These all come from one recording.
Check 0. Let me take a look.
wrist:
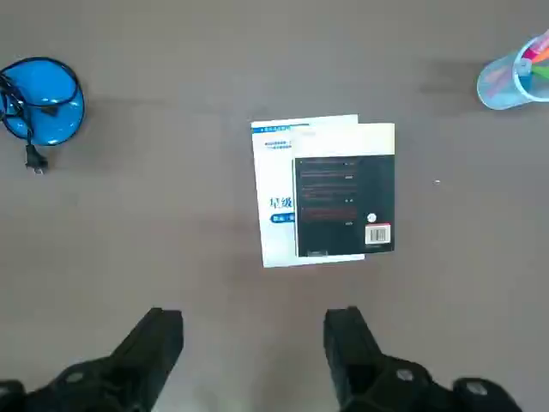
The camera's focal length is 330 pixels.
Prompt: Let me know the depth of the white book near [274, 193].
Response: Roughly 540 mm.

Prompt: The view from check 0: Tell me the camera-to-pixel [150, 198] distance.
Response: Roughly 585 mm.

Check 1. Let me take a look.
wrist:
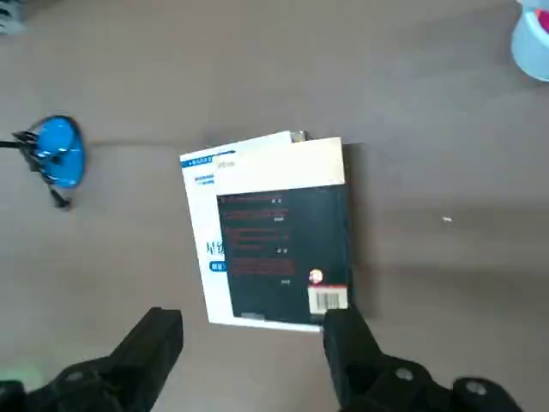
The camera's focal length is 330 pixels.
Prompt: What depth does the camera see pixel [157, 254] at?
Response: Roughly 566 mm.

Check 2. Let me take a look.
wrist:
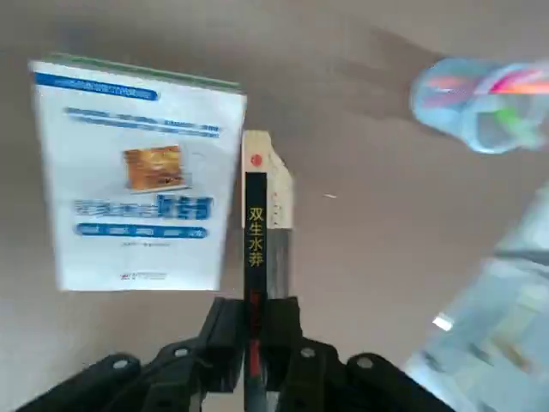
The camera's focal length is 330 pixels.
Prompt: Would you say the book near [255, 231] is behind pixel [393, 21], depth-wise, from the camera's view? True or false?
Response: False.

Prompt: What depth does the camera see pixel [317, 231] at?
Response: Roughly 473 mm.

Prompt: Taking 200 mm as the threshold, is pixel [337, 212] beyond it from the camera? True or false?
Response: True.

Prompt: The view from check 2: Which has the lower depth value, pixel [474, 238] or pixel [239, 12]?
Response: Pixel [239, 12].

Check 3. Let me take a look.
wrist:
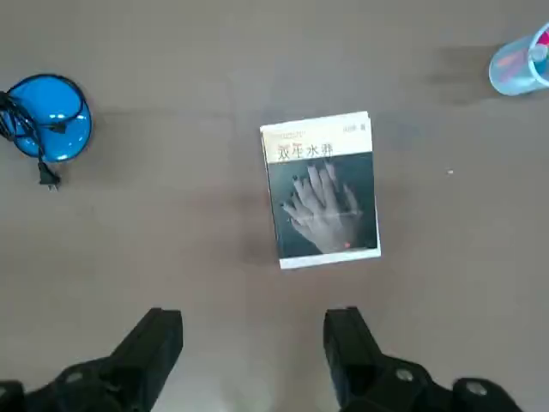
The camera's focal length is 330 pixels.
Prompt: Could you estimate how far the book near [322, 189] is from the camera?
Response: Roughly 531 mm.

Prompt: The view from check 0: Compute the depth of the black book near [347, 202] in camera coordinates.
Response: Roughly 533 mm.

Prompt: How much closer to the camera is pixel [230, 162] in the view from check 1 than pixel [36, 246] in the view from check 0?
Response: 184 mm.

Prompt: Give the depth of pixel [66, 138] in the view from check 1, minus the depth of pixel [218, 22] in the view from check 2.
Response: 306 mm.

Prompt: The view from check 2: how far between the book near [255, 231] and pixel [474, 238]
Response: Roughly 555 mm.

